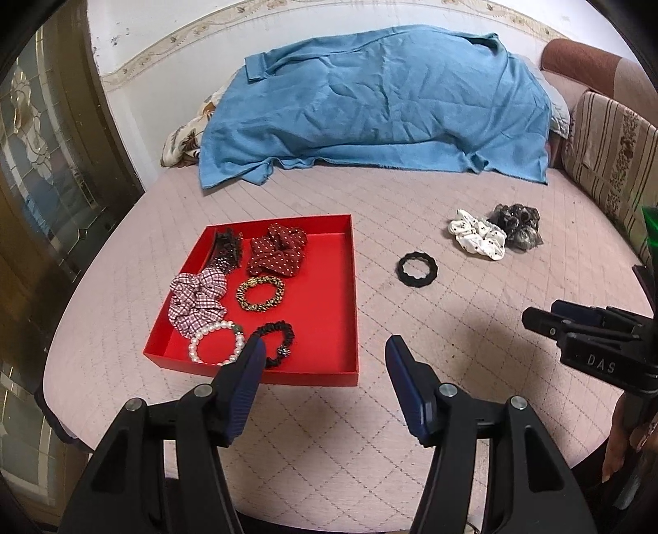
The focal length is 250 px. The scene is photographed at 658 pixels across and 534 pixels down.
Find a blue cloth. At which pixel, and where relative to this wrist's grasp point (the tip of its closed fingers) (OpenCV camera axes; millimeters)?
[378, 102], offset (120, -431, 341)

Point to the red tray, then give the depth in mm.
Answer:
(324,296), 302 mm

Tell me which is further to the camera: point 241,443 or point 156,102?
point 156,102

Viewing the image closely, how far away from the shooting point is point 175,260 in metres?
0.39

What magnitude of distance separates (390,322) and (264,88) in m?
0.73

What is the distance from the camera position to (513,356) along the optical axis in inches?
8.41

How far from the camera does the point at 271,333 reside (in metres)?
0.27

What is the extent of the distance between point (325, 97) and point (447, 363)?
1.983ft

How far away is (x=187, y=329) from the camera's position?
0.27 m

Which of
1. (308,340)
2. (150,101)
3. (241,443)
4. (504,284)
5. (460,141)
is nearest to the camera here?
(241,443)

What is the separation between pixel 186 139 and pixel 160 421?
0.81 metres

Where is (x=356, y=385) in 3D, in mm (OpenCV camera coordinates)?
(29, 104, 223)

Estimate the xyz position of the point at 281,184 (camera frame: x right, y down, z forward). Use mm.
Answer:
(-99, -201, 524)

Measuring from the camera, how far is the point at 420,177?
0.48 metres

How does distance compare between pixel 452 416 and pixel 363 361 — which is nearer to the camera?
pixel 452 416

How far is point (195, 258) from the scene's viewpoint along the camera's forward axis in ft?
1.14

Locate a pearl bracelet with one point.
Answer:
(214, 343)

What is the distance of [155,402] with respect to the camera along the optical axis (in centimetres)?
21.6

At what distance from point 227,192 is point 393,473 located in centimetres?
58.9

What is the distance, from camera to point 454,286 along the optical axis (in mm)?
294
